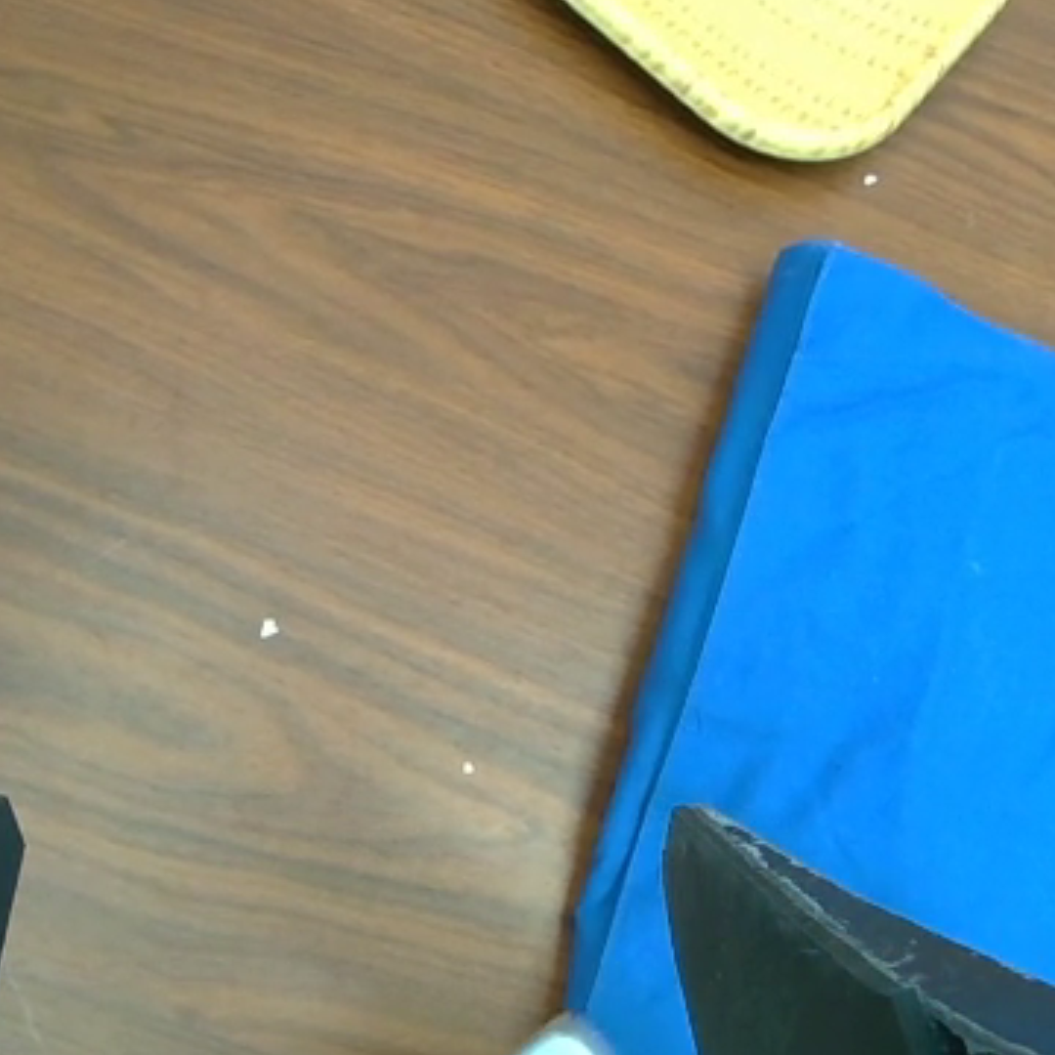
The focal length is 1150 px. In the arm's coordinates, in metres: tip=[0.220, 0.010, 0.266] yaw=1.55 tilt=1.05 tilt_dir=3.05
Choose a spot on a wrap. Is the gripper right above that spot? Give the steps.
Wrap: pixel (1027, 666)
Going straight down, the gripper lands at: (281, 863)
Error right in the image ≈ 0.255 m
Error up in the image ≈ 0.066 m
Image right, in the arm's axes = (cos(yaw), sin(yaw)) = (cos(1.55), sin(1.55)) = (0.021, 1.000)
Image up, in the arm's axes = (-sin(yaw), cos(yaw)) = (-1.000, 0.021)
Move = error right × image right + error up × image up = 0.255 × (0.021, 1.000) + 0.066 × (-1.000, 0.021) = (-0.061, 0.256) m
Target = tip + move = (0.220, 0.010) + (-0.061, 0.256) = (0.159, 0.266) m
Length of the move = √((-0.061)² + 0.256²) = 0.263 m
Lined up (within 0.02 m)? 0.263 ≥ 0.02, so no
